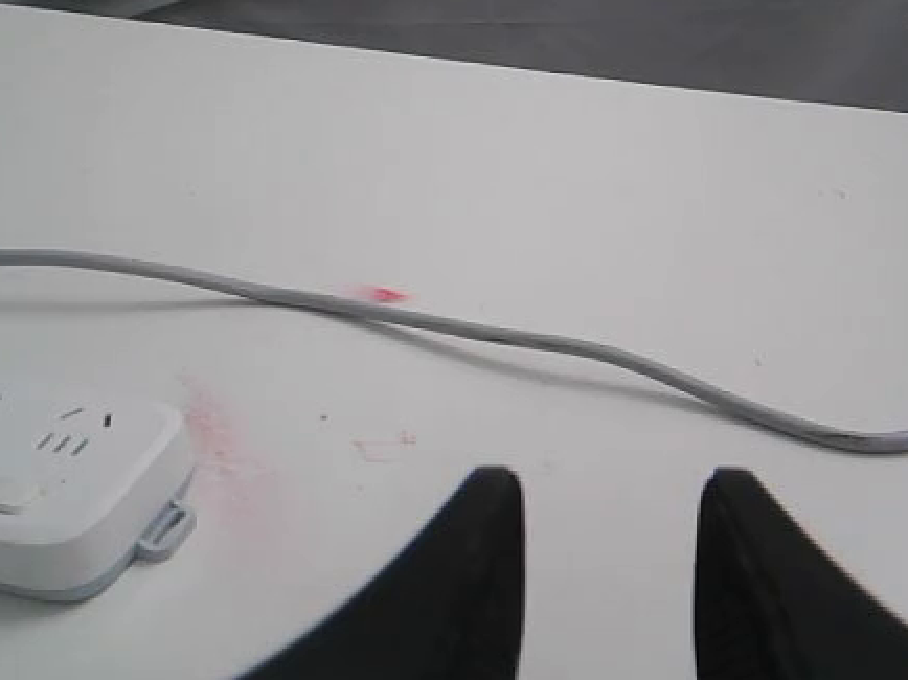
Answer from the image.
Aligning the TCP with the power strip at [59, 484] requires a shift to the left.
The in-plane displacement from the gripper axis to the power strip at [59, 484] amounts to 6.5 inches to the left and 3.5 inches down.
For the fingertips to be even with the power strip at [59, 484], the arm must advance 7.1 inches.
